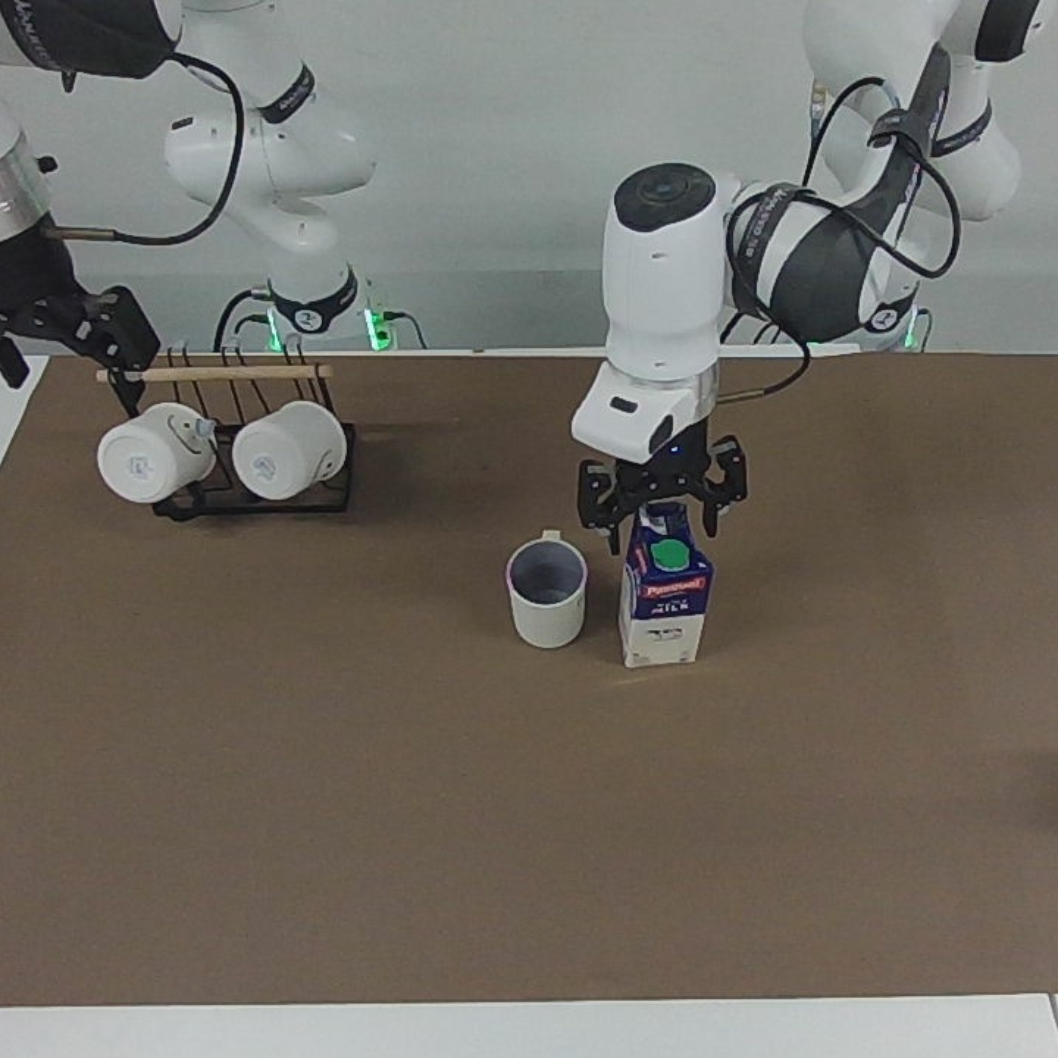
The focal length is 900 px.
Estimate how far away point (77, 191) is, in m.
1.692
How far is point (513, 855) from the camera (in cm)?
85.0
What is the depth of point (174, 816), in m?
0.866
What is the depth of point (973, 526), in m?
1.080
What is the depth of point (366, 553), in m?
1.047
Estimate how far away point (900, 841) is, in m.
0.864
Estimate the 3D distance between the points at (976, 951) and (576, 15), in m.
1.445
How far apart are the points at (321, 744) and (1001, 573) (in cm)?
77.6
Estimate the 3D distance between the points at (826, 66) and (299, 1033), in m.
0.918
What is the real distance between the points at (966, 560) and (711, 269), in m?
0.599
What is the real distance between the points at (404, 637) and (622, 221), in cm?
55.3
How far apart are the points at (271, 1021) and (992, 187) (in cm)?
117.2
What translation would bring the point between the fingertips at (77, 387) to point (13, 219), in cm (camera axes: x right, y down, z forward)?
5.4, -7.7, -15.9
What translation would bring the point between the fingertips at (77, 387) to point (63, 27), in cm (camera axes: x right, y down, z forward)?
10.4, -17.6, -19.1
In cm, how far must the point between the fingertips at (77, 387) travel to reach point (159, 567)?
36.8
